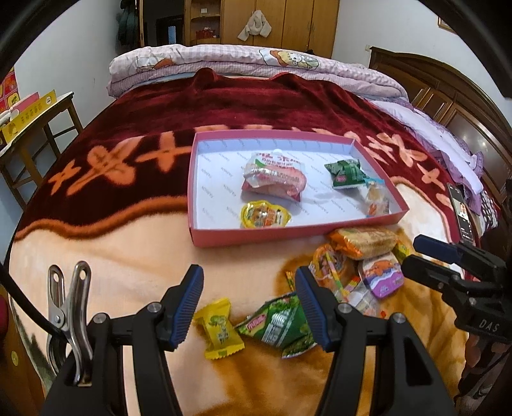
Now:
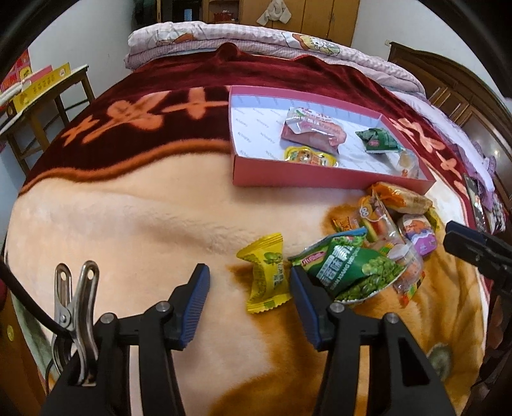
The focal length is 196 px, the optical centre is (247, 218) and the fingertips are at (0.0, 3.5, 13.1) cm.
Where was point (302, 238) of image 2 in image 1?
[253, 297]
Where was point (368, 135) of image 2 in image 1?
[335, 170]
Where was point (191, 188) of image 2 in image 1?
[159, 252]
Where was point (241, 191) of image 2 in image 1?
[202, 253]
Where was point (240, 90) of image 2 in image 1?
[205, 136]
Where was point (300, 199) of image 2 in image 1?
[256, 256]
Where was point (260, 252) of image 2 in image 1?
[208, 315]
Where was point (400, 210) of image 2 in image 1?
[357, 258]
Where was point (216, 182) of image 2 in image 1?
[180, 244]
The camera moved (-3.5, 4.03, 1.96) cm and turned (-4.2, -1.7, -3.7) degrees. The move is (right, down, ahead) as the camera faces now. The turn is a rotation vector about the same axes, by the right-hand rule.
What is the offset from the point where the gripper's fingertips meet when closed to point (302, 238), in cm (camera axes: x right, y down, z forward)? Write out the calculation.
Same point in image 1: (253, 297)
Lens distortion: small
With the camera's turn undone = (253, 297) rotated by (4.2, 1.7, 3.7) degrees = (254, 281)
Disparity in x = 254 - 302 = -48 px
Pixels from centre = 254 - 247 = 7 px
Depth = (focal length · move right - pixels from centre · move ahead) / disparity = (196 · (-3.5) - 7 · 1.96) / (-48) = (-686 - 13.72) / (-48) = -699.72 / (-48) = 14.6 cm
Right of the camera = (x - centre x) · depth / focal length = (302 - 247) · 14.6 / 196 = 4.1 cm
Down from the camera = (y - centre y) · depth / focal length = (238 - 218) · 14.6 / 196 = 1.5 cm
From the fingertips = (right, down, depth) - fingertips = (4.1, 1.5, 14.6) - (0.0, 3.5, 13.1) = (4.1, -2.0, 1.5) cm
If I closed now, would that point be between the fingertips? no
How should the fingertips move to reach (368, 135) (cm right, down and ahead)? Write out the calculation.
Same point in image 1: (335, 170)
Lens distortion: too large to triangulate
Estimated depth ≈ 22.3 cm
Right of the camera ≈ 17.1 cm
Down from the camera ≈ -11.8 cm
From the fingertips = (right, down, depth) - fingertips = (17.1, -11.8, 22.3) - (0.0, 3.5, 13.1) = (17.1, -15.3, 9.2) cm
If I closed now, would that point be between the fingertips? no
